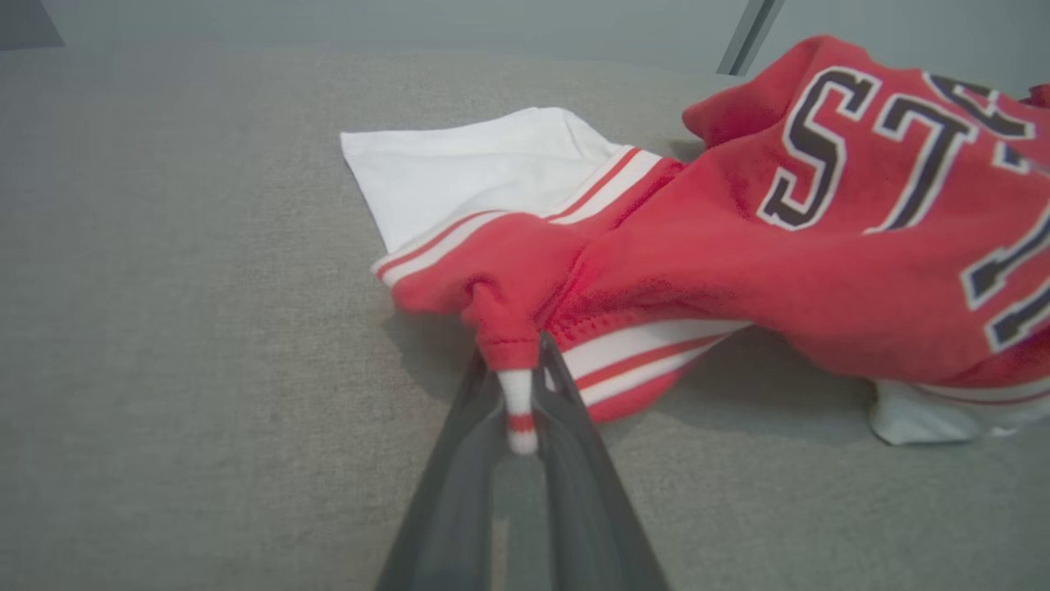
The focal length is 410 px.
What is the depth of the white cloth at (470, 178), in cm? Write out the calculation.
True size ~ 11.9 cm
Endpoints: (362, 193), (609, 159)
Size in pixels = sqrt((609 - 362)**2 + (193 - 159)**2) = 249 px
Distance = focal length * true size / size in pixels = 410 * 11.9 / 249 = 19.6 cm
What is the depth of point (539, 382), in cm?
8.2
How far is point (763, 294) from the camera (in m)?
0.095
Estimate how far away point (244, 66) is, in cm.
23.3
